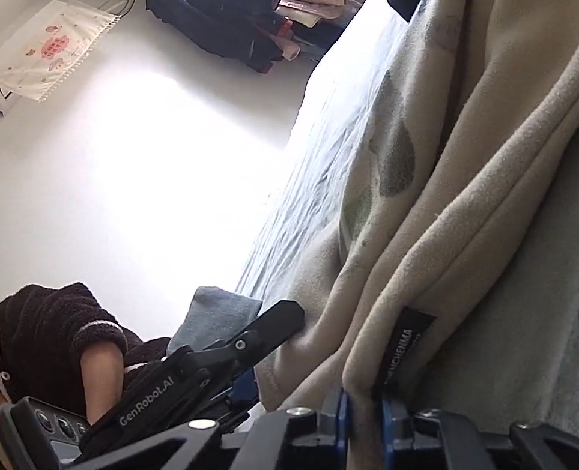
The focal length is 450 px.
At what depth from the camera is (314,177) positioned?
699 mm

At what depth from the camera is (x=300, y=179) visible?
2.958ft

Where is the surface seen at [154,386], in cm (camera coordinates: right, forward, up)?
(-7.0, 20.7, -7.3)

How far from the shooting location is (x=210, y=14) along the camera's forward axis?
237.2 centimetres

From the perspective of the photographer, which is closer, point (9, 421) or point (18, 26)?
point (9, 421)

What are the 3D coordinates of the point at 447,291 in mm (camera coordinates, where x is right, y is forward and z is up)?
(43, 116, -15)

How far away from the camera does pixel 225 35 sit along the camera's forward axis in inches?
96.44

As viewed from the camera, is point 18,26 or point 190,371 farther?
point 18,26

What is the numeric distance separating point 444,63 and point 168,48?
276.0cm

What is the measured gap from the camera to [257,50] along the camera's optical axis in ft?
8.186

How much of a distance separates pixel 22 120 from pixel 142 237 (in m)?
1.013

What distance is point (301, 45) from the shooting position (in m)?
2.630

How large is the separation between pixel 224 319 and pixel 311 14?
2233mm

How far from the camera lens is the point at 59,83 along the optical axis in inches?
82.70

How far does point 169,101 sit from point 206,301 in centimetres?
195.4

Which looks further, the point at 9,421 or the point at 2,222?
the point at 2,222

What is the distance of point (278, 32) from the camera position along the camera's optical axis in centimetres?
242.9

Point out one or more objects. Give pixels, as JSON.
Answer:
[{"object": "cream garment", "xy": [509, 125]}]
